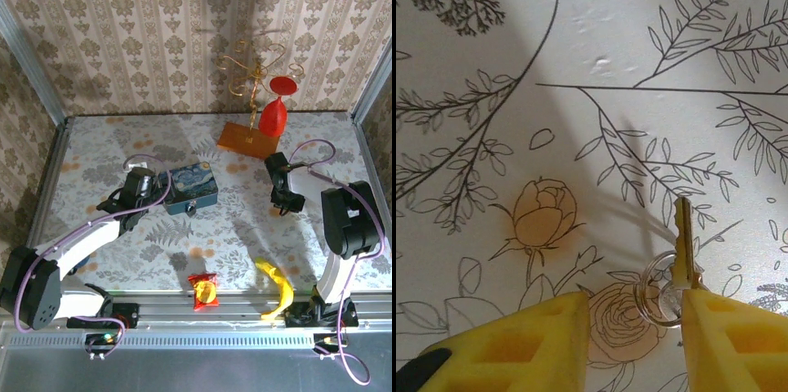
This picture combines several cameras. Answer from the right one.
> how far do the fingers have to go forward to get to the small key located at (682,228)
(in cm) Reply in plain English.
In the pointing direction, the distance still to close between the jaws and the small key located at (682,228) is 1.5 cm.
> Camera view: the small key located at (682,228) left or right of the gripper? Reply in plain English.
In this image, the small key located at (682,228) sits on the gripper's right.
